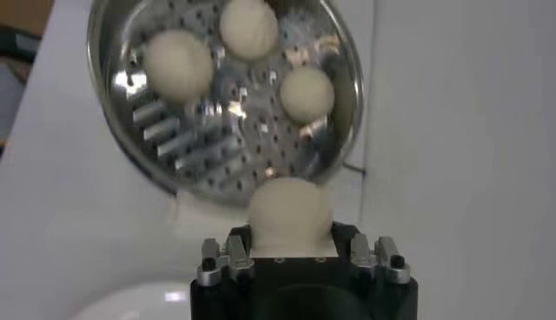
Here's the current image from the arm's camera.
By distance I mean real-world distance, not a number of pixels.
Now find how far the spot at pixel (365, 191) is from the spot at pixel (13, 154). Around 590 millimetres.
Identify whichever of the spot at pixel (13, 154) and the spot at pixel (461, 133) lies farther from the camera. The spot at pixel (461, 133).
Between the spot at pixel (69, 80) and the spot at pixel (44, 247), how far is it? Around 238 millimetres.
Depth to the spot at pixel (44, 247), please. Around 378 millimetres.
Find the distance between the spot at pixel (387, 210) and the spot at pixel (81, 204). Around 515 millimetres.
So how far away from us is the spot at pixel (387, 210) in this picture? Around 554 millimetres.
